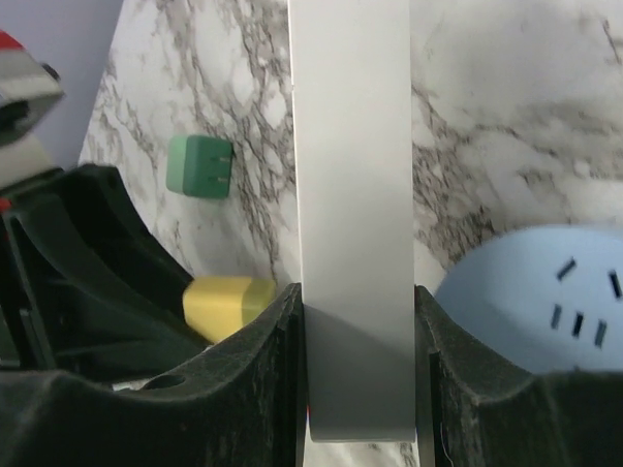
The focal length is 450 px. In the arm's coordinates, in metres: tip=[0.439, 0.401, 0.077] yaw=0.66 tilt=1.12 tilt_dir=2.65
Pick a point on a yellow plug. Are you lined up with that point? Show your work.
Yellow plug: pixel (224, 300)
Spot straight below the gripper: (451, 288)
Gap right in the picture ≈ -0.113 m
Gap up in the picture ≈ -0.006 m
Picture right, in the arm's axes = (cos(yaw), sin(yaw)) = (cos(0.66), sin(0.66)) = (0.790, 0.613)
Picture up, in the arm's axes = (-sin(yaw), cos(yaw)) = (-0.613, 0.790)
Move = gap right × picture right + gap up × picture up = -0.113 × (0.790, 0.613) + (-0.006) × (-0.613, 0.790) = (-0.086, -0.074) m
New position = tip + move = (0.439, 0.401) + (-0.086, -0.074) = (0.353, 0.327) m
Distance to move = √((-0.086)² + (-0.074)²) = 0.113 m
Lined up (within 0.02 m)? 0.113 ≥ 0.02, so no
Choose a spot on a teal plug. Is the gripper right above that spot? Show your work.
Teal plug: pixel (199, 153)
Spot straight below the gripper: (451, 288)
Gap right in the picture ≈ -0.169 m
Gap up in the picture ≈ 0.086 m
Picture right, in the arm's axes = (cos(yaw), sin(yaw)) = (cos(0.66), sin(0.66)) = (0.790, 0.613)
Picture up, in the arm's axes = (-sin(yaw), cos(yaw)) = (-0.613, 0.790)
Move = gap right × picture right + gap up × picture up = -0.169 × (0.790, 0.613) + 0.086 × (-0.613, 0.790) = (-0.186, -0.036) m
New position = tip + move = (0.439, 0.401) + (-0.186, -0.036) = (0.253, 0.365) m
Distance to move = √((-0.186)² + (-0.036)²) = 0.189 m
Lined up (within 0.02 m)? 0.189 ≥ 0.02, so no
